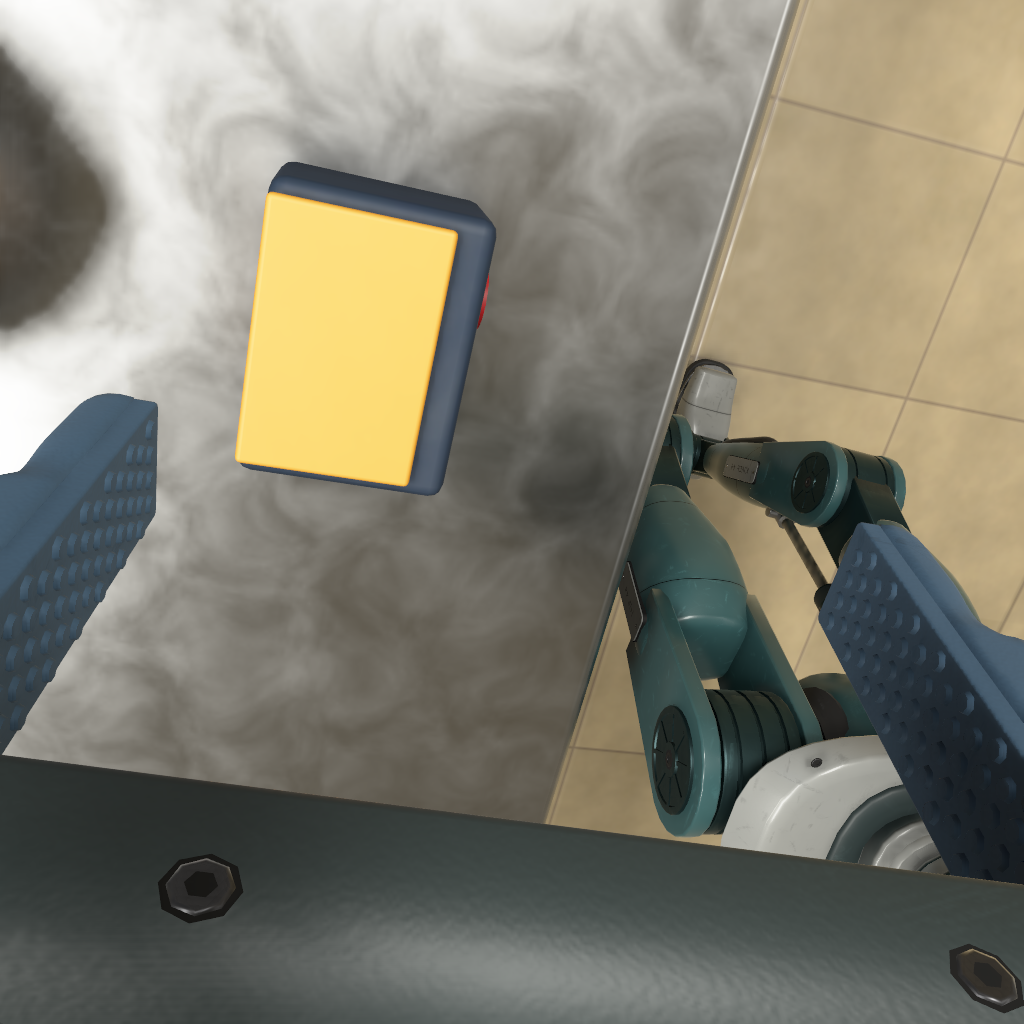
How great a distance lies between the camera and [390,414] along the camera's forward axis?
48.3 centimetres

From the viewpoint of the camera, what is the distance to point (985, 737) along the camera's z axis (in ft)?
0.372

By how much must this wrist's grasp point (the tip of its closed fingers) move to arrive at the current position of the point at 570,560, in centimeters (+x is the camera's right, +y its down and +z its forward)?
(3.9, 3.2, 48.2)

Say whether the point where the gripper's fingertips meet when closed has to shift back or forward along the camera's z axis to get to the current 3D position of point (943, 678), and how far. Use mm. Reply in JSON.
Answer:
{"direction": "back", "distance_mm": 29}

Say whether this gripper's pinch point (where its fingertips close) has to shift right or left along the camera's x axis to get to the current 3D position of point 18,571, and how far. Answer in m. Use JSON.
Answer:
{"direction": "left", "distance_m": 0.052}

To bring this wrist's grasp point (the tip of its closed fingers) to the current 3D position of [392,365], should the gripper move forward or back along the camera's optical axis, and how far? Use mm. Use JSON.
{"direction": "forward", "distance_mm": 320}

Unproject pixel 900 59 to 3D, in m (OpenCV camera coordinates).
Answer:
(0.574, -0.668, 1.398)

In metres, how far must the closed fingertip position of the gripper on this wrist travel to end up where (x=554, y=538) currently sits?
0.475

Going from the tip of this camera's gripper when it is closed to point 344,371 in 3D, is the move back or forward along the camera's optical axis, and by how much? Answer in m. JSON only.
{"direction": "forward", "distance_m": 0.317}

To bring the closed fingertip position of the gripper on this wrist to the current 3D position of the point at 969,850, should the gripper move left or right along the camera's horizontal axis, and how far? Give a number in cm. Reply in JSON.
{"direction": "right", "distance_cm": 5.4}

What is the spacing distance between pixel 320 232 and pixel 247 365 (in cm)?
7.4

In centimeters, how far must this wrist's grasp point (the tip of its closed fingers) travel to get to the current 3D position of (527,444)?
44.4

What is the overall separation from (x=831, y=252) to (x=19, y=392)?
4.261ft

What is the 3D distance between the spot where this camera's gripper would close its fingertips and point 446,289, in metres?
0.329

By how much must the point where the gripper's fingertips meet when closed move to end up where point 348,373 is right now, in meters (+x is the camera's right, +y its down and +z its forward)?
(-0.081, -0.070, 0.318)

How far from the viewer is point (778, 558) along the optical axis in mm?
1743

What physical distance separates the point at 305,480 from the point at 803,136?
1.152 metres

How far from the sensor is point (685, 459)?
1.030m

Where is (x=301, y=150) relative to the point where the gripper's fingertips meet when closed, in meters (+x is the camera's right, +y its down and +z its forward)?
(-0.112, -0.193, 0.351)

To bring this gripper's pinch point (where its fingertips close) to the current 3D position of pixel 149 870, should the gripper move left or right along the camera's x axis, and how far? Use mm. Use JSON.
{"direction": "left", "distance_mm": 21}
